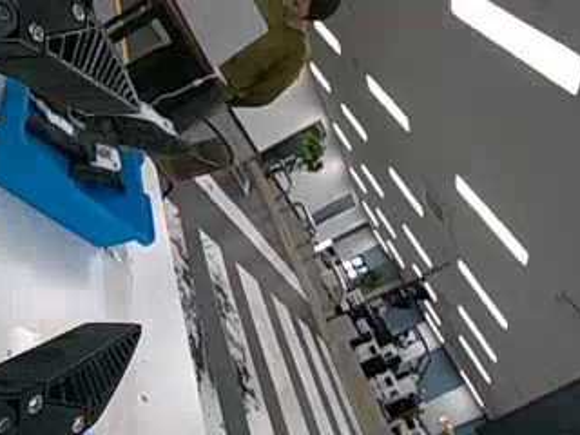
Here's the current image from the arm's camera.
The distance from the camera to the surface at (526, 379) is 633.1 cm.
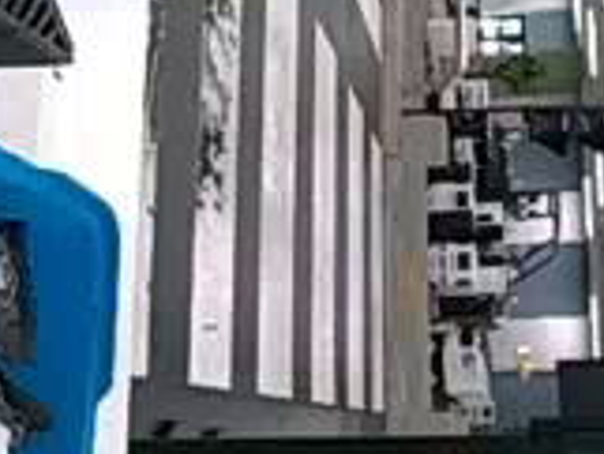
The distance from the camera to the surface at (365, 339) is 595.5 cm.
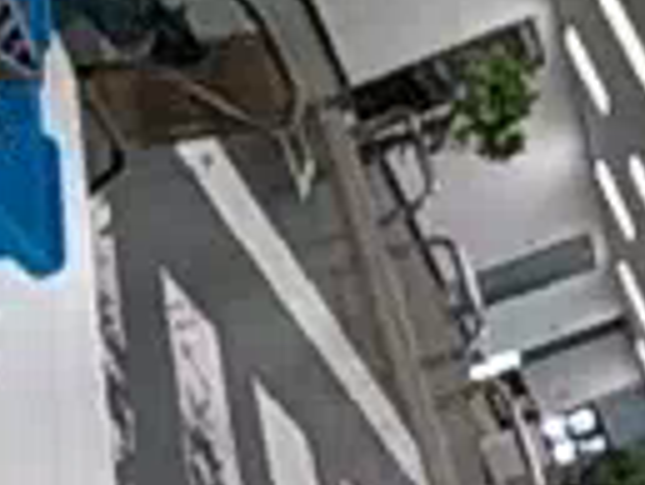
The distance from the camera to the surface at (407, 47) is 854.2 cm.
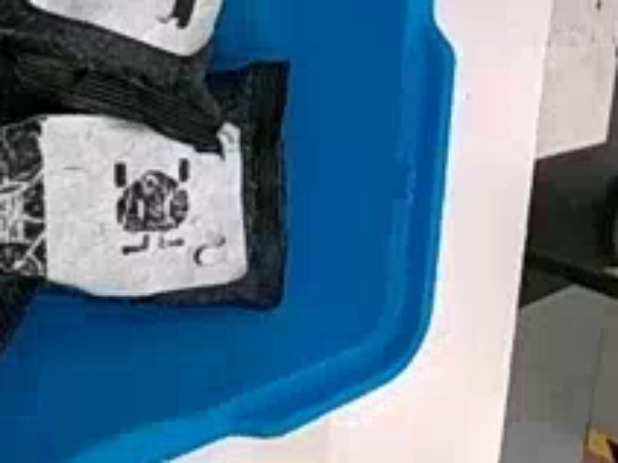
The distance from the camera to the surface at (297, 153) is 24.0 cm.
